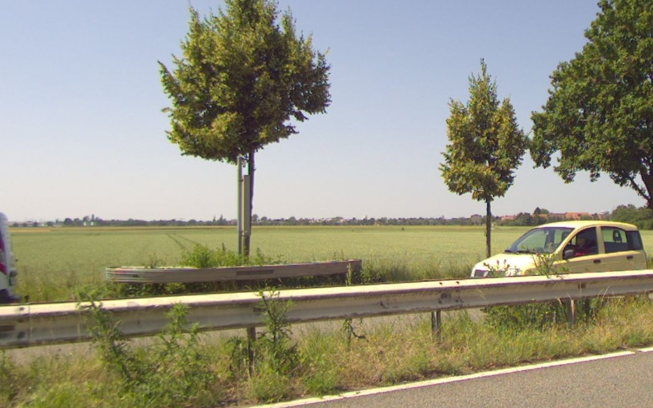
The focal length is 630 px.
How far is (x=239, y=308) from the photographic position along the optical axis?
5847mm

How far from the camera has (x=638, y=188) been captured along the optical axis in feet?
94.5

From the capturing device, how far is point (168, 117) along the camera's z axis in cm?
2029

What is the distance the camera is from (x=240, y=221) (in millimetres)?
16088

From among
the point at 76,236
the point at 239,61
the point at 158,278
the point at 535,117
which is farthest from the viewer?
the point at 535,117

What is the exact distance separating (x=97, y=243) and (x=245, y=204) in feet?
17.8

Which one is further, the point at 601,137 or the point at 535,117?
the point at 535,117

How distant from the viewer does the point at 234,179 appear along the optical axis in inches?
646

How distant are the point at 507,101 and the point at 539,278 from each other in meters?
19.6

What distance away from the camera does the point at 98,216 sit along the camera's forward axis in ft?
37.0

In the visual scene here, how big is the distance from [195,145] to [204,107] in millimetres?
1248

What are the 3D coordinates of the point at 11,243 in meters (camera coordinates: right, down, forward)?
(-4.82, 0.59, 10.64)

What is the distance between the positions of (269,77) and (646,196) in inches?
775

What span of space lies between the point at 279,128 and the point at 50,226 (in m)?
10.0

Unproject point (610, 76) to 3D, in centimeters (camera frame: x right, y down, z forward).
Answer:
(1300, -568, 2720)

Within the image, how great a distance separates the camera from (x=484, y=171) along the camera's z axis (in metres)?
23.3

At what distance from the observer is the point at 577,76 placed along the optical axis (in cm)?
2888

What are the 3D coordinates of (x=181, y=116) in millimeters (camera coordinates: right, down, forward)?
(-4439, -2650, 20695)

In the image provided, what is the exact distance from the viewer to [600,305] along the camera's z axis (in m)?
7.79

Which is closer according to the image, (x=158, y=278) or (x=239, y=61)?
(x=158, y=278)

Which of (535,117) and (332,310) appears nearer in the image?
(332,310)

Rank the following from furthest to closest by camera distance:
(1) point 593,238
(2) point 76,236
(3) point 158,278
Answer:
(3) point 158,278 > (1) point 593,238 > (2) point 76,236

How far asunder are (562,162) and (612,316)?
22682 mm
